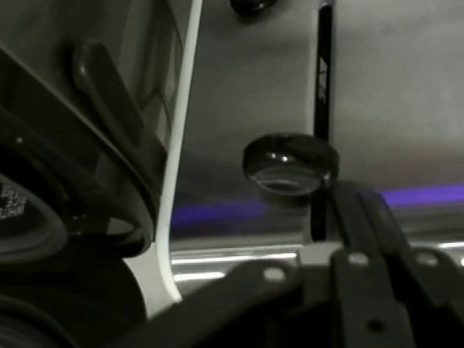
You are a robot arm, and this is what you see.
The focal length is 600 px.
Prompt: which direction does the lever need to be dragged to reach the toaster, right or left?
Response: right

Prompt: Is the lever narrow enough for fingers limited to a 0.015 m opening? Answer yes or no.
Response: No

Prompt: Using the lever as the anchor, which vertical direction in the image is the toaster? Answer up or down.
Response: up

